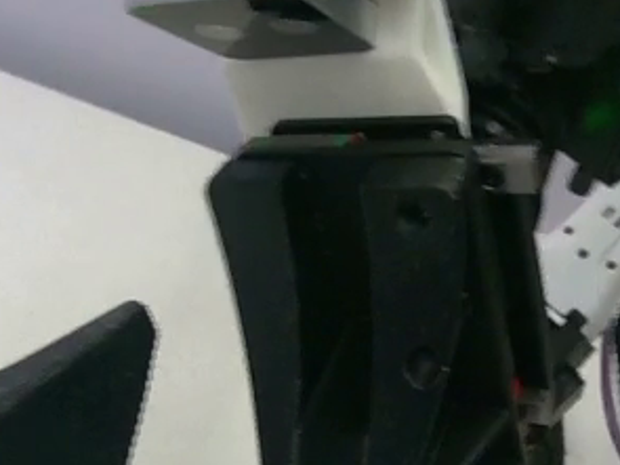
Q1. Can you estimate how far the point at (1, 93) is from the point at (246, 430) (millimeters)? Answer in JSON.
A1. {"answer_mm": 409}

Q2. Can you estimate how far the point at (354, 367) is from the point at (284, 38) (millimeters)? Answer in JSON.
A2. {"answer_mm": 85}

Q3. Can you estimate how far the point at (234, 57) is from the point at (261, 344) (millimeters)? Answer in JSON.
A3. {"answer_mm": 67}

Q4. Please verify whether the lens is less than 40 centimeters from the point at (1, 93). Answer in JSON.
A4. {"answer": false}

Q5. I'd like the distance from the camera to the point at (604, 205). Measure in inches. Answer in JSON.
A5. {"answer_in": 19.3}

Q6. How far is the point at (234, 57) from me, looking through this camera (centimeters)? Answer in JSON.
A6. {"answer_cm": 19.1}

